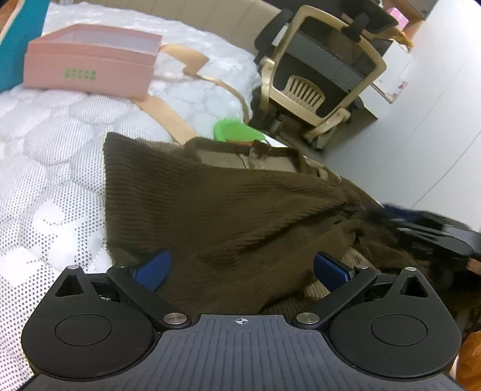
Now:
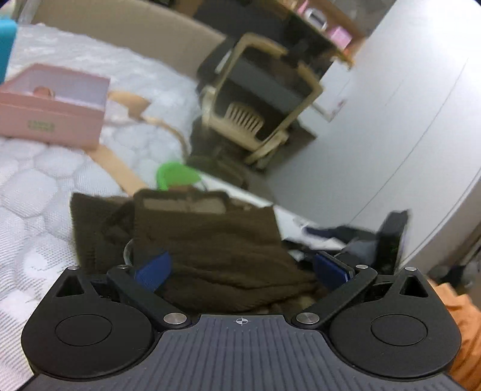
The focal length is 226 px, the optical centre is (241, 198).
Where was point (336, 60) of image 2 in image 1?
[395, 40]
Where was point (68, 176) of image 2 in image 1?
[108, 123]
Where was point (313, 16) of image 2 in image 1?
out of view
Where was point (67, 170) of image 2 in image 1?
[108, 117]
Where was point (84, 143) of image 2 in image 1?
[131, 92]
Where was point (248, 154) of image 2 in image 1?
[309, 129]
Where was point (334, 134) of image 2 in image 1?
[395, 117]
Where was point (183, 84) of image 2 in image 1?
[241, 54]
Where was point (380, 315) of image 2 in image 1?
on the gripper
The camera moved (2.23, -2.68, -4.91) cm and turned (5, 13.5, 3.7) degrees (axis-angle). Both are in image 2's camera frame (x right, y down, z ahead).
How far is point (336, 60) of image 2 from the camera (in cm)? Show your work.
Same point in image 1: (395, 40)
Lens distortion: too large to triangulate
Estimated depth ≈ 141.0 cm
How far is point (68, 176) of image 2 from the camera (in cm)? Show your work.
Same point in image 1: (108, 123)
Lens distortion: too large to triangulate
Estimated depth ≈ 22.1 cm
